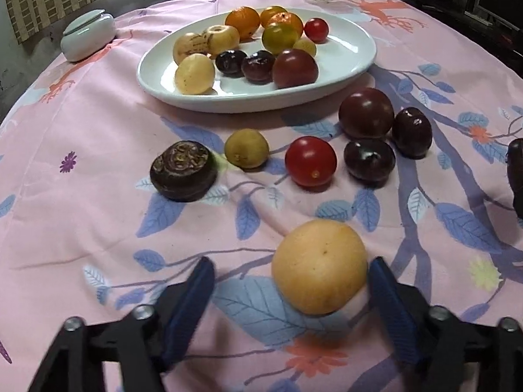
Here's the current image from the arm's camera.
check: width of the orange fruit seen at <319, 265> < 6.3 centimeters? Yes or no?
Yes.

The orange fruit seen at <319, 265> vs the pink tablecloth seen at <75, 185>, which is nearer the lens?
orange fruit

